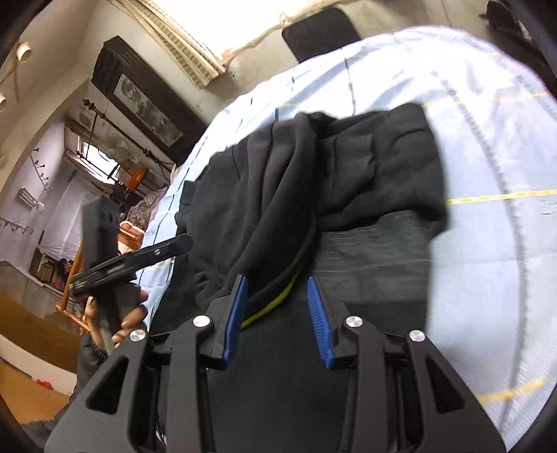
**Question:** Let me know the depth of the spot at pixel [148, 136]. Tell me briefly.
**Answer:** 179.7 cm from the camera.

**Question:** Find the difference in distance from the camera, the spot at pixel [147, 157] versus the garment @ [348, 167]. Tell me briefly.
**Answer:** 193.6 cm farther.

**Question:** Find the depth of the spot at pixel [273, 155]. Tell me briefly.
**Answer:** Roughly 21.6 cm.

**Question:** Please give distance of the spot at pixel [140, 186] from the garment @ [348, 167]. Tell me briefly.
**Answer:** They're about 348.5 cm apart.

**Question:** depth from camera for the spot at pixel [151, 73]
Tell me briefly.
**Answer:** The depth is 123.7 cm.

